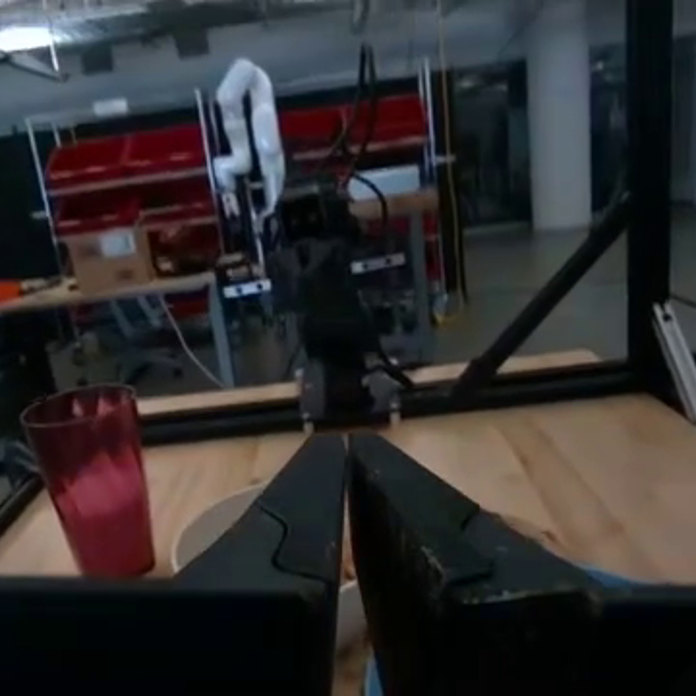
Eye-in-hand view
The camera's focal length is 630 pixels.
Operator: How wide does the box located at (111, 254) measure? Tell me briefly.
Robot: roughly 35 centimeters
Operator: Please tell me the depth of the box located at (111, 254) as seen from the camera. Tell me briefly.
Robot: It's about 275 centimeters away.
